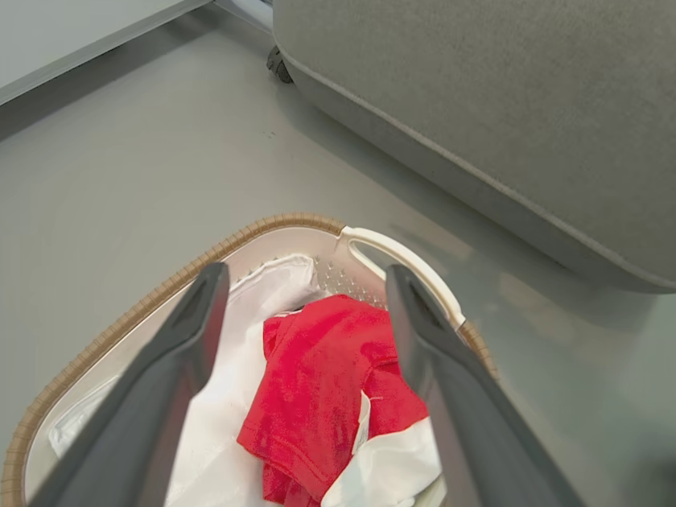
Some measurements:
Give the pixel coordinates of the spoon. not in this picture
